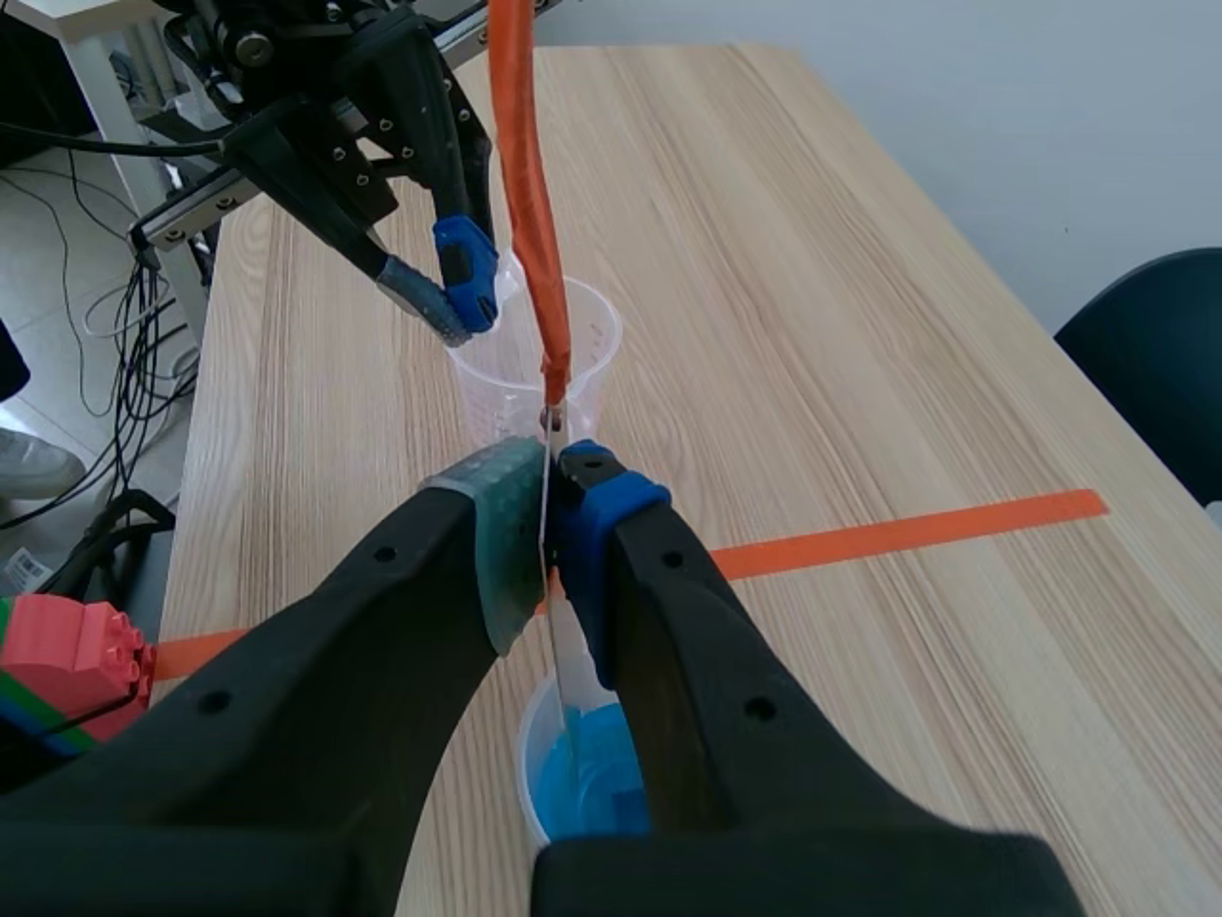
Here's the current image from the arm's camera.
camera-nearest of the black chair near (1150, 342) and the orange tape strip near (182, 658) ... The orange tape strip.
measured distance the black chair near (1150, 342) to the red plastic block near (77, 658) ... 69.5 cm.
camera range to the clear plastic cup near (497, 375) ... 45.3 cm.
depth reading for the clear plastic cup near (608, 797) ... 30.1 cm.
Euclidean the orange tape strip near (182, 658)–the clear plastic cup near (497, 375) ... 22.2 cm.
